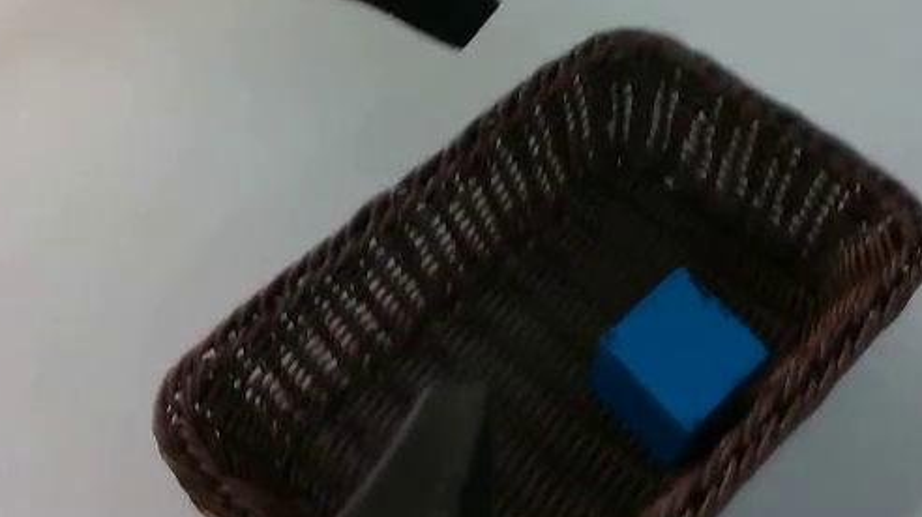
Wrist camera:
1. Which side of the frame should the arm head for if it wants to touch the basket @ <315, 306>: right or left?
Left.
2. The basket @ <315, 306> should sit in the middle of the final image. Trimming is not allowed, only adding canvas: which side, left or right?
Left.
